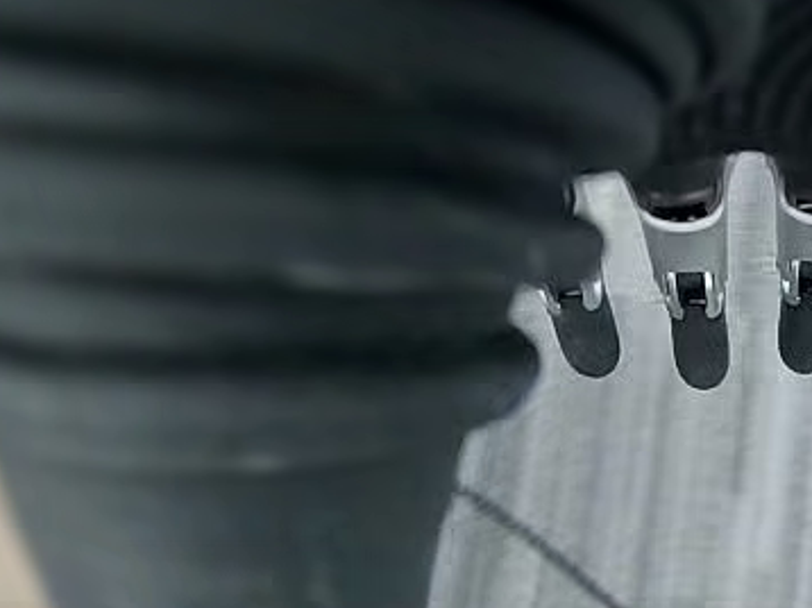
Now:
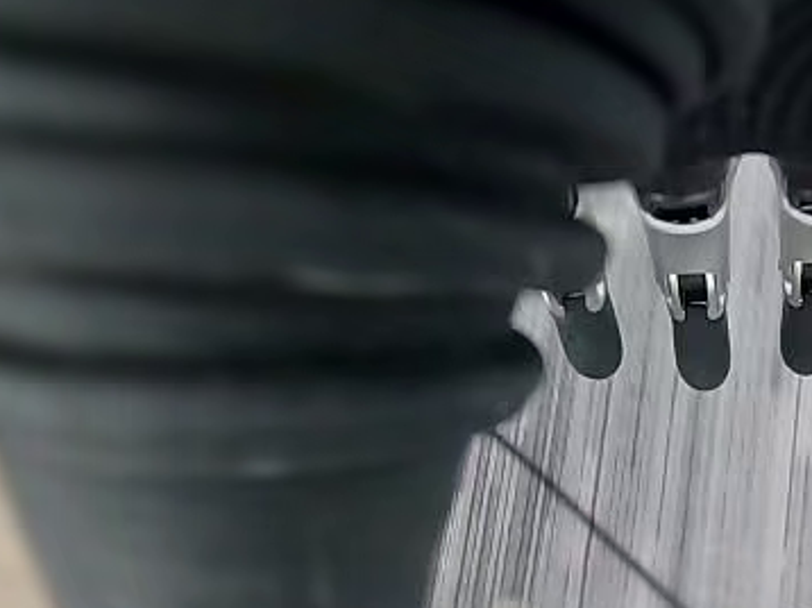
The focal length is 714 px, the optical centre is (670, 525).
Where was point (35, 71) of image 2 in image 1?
on the gripper
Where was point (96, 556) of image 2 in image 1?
on the gripper
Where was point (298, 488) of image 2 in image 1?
on the gripper
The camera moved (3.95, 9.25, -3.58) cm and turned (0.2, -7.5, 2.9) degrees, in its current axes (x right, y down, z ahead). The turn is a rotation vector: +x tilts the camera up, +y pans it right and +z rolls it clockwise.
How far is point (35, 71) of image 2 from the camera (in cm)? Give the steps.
Same point in image 1: it moves with the camera, so can't triangulate
Estimated depth ≈ 4.0 cm
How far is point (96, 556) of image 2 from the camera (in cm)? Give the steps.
Same point in image 1: it moves with the camera, so can't triangulate
Estimated depth ≈ 5.4 cm
